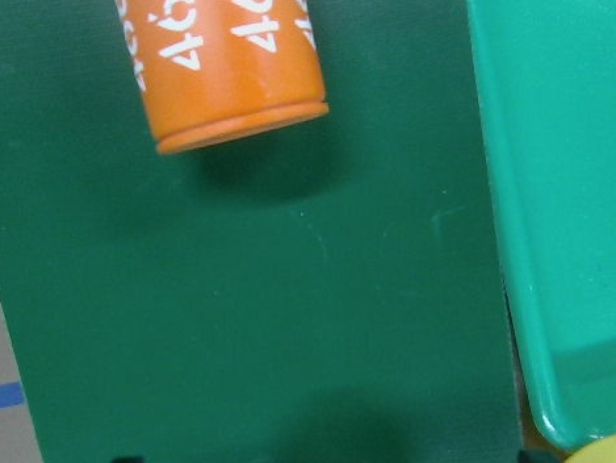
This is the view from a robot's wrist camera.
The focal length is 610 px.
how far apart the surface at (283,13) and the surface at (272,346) Approx. 9.3 centimetres
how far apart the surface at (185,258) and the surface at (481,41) Approx. 14.7 centimetres
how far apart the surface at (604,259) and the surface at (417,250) Approx. 12.4 centimetres
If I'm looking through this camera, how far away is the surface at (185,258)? Approx. 17.6 centimetres
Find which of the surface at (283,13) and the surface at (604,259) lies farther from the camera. The surface at (604,259)
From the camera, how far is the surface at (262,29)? Approx. 14.2 centimetres
